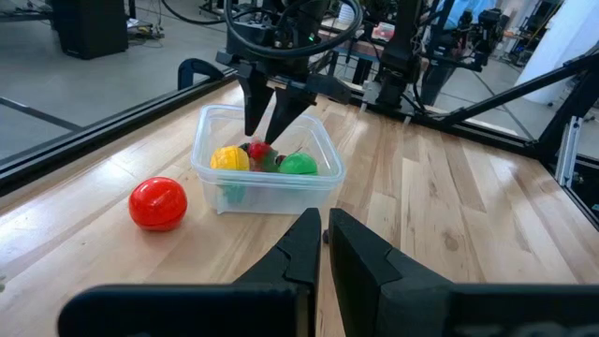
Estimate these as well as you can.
**Question:** Fingertips to the small red tomato @ (258, 149), what's the distance?
**Answer:** ~0.271 metres

**Question:** From the jaws, how far left or right is the red ball @ (156, 199)?
**Answer:** Left by 0.145 metres

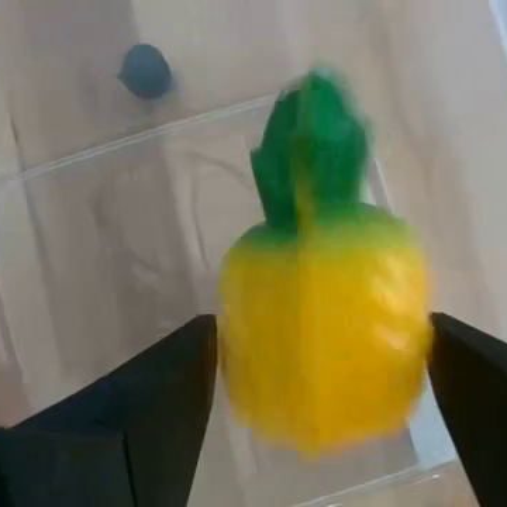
**Question:** Fingertips to the toy pineapple @ (323, 323), what's the distance?
**Answer:** ~0.024 metres

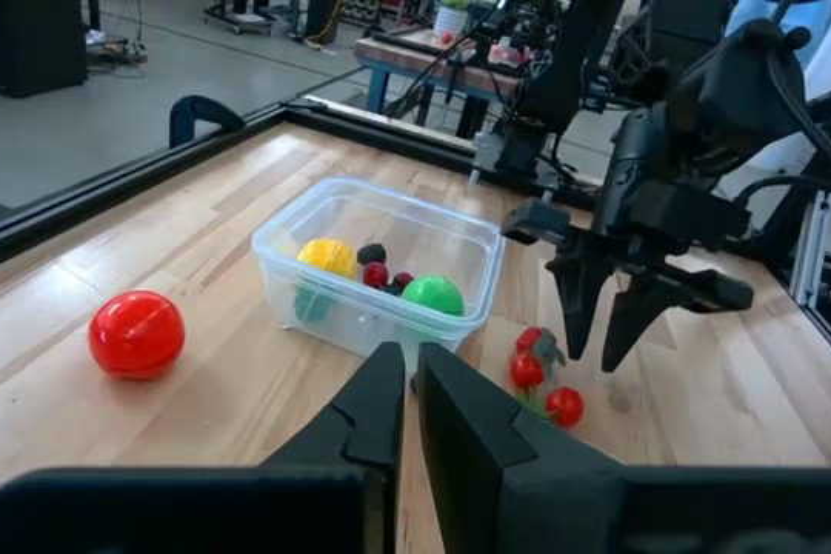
**Question:** Fingertips to the small red fruit @ (565, 405), what's the distance?
**Answer:** ~0.266 metres

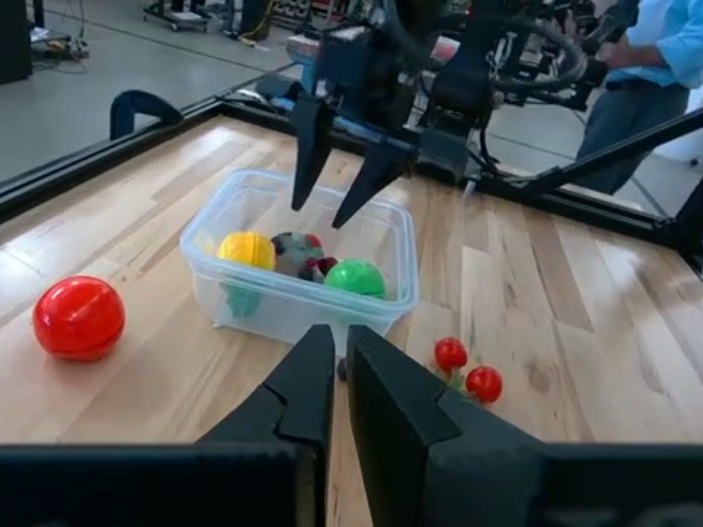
**Question:** Fingertips to the small red fruit @ (485, 380), what's the distance?
**Answer:** ~0.271 metres

